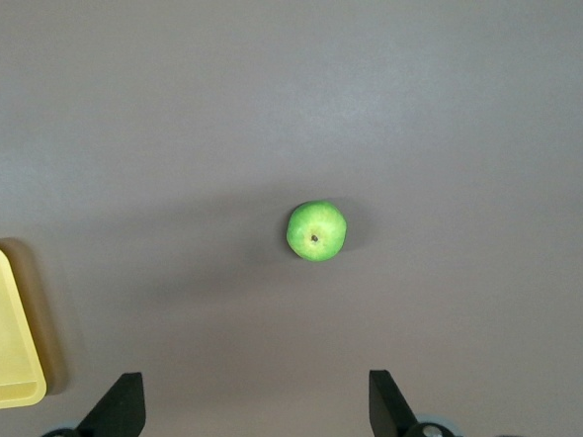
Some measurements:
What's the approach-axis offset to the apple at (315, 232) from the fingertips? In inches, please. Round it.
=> 13 in
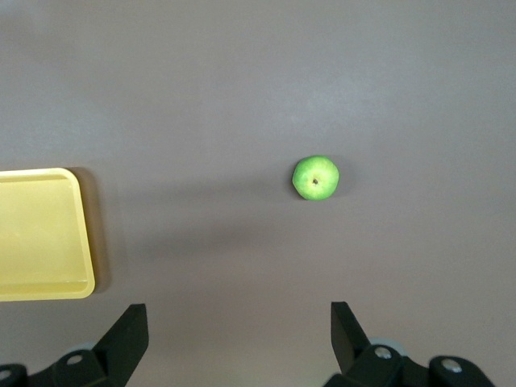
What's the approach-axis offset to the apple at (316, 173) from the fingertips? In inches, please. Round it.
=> 14 in
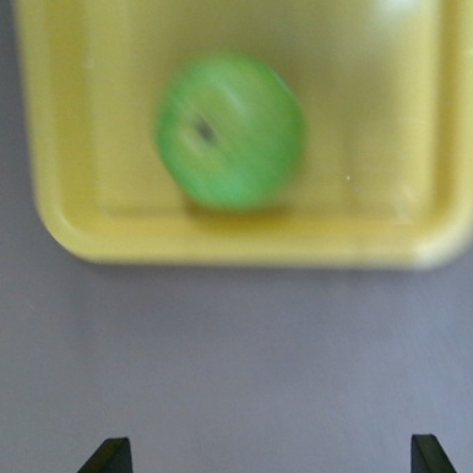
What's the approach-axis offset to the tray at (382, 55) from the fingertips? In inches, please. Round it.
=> 5 in
